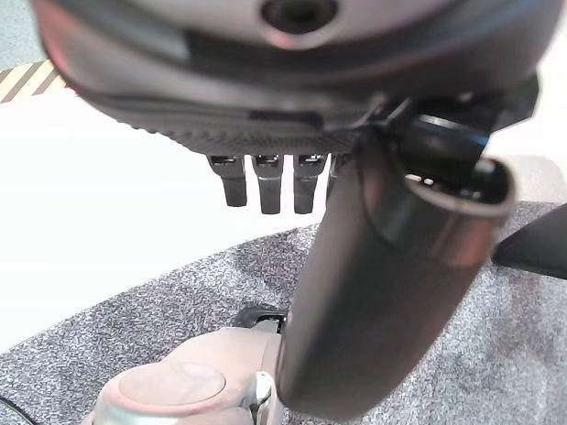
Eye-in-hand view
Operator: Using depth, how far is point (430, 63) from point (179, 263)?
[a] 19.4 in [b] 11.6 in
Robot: a
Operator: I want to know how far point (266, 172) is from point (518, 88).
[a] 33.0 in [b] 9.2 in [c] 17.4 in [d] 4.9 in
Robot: d
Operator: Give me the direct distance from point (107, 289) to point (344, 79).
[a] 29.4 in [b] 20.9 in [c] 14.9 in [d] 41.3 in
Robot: b
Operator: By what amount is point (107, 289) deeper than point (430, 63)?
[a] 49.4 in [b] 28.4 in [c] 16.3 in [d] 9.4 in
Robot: c
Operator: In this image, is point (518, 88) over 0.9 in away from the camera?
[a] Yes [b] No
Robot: a
